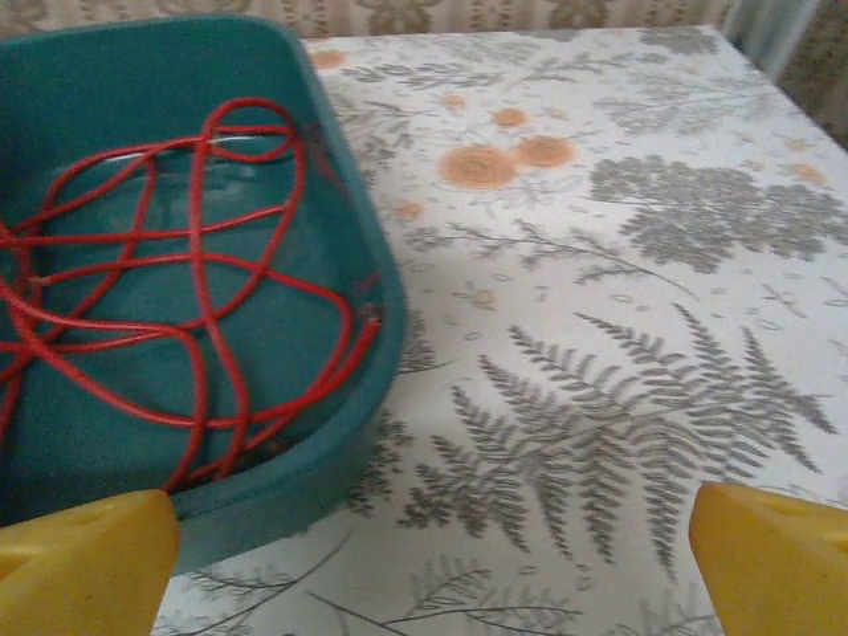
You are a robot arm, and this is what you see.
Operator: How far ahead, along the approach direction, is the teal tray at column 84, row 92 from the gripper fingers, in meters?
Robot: 0.195 meters
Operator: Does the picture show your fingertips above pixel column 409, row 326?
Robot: No
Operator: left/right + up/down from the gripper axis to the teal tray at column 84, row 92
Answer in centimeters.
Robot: Left 16.2 centimeters / up 6.6 centimeters
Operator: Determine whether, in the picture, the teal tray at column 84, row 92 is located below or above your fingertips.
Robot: Above
